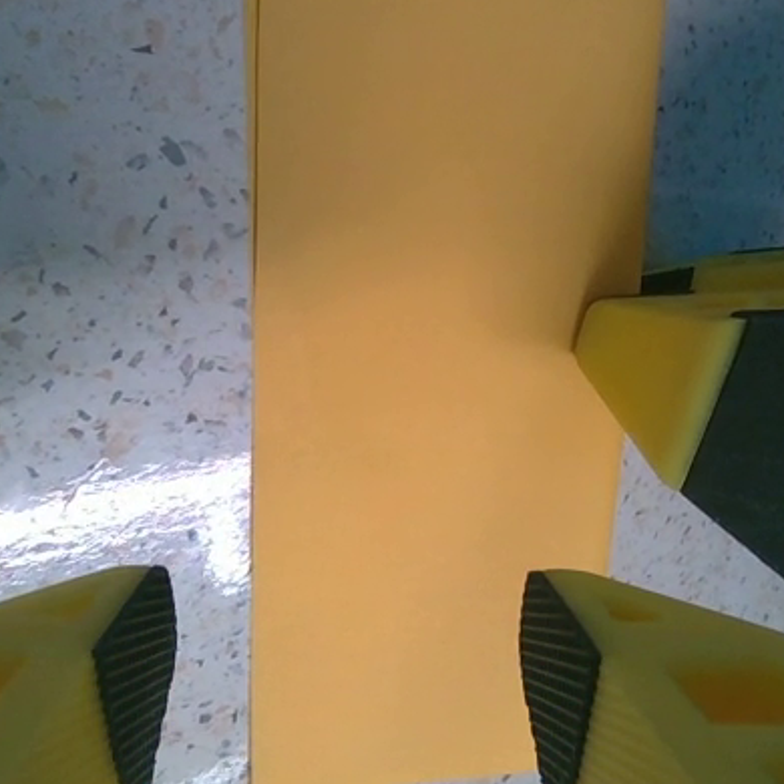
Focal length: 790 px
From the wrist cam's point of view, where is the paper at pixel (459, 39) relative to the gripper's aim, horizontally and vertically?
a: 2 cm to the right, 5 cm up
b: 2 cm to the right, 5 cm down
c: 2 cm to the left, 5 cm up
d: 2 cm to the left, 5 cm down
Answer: a
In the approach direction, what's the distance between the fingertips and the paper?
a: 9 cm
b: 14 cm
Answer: a
